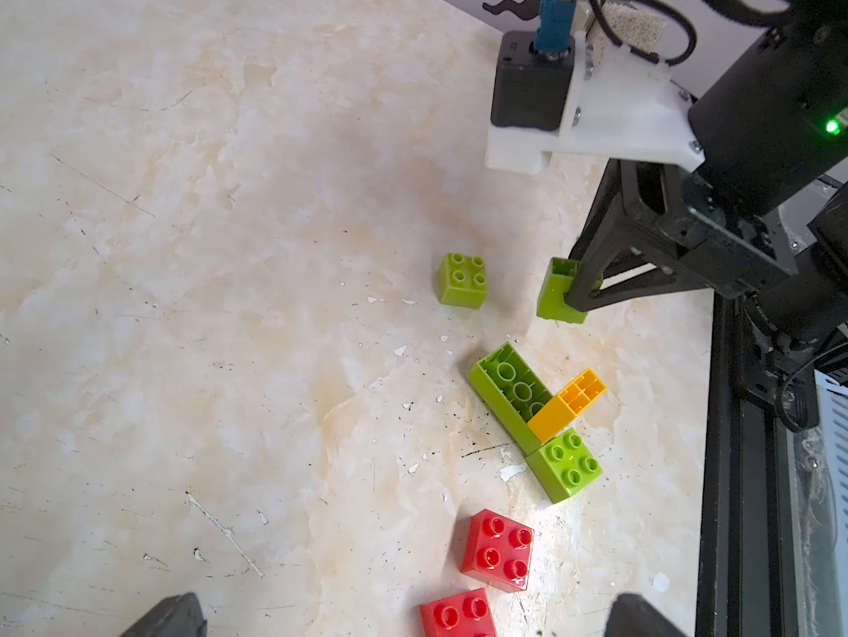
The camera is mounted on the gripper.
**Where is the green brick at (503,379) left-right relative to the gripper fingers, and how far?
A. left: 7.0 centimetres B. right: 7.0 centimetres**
B.

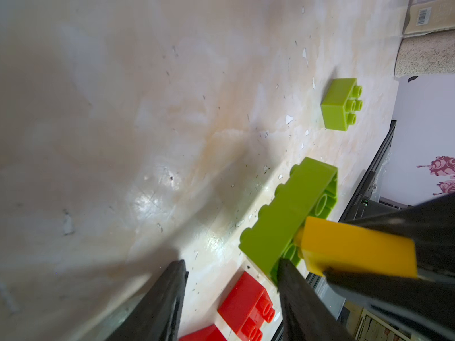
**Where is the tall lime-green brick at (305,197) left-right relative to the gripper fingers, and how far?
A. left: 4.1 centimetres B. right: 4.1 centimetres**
B.

